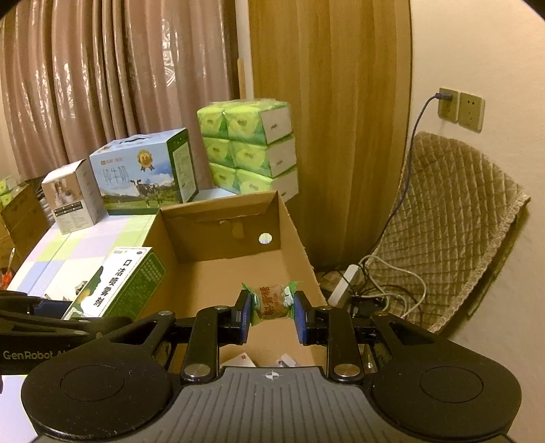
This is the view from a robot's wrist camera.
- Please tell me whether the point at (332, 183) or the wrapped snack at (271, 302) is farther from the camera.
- the point at (332, 183)
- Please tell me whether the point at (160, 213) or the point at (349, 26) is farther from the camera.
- the point at (349, 26)
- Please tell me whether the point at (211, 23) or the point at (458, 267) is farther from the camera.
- the point at (211, 23)
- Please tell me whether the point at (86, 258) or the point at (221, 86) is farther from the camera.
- the point at (221, 86)
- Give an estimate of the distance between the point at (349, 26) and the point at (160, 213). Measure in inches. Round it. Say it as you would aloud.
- twenty-seven inches
